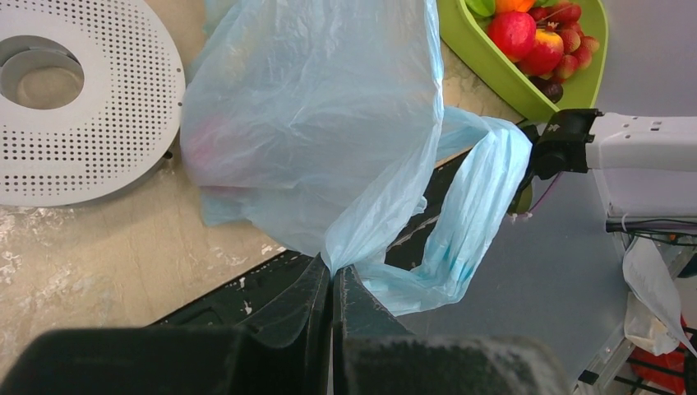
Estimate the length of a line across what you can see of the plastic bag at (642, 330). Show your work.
Actual span ≈ 7.0 cm
Edges: (632, 340), (656, 317)
Span in pixels = sqrt((656 - 632)^2 + (340 - 317)^2) = 33 px
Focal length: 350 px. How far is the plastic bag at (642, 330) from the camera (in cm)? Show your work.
Distance = focal length * actual span / span in pixels = 350 * 7.0 / 33 = 74.2 cm
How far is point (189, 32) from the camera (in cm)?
37.1
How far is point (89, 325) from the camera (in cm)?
32.0
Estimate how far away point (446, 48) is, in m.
0.554
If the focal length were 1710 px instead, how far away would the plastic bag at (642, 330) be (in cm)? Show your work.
Distance = focal length * actual span / span in pixels = 1710 * 7.0 / 33 = 362.7 cm
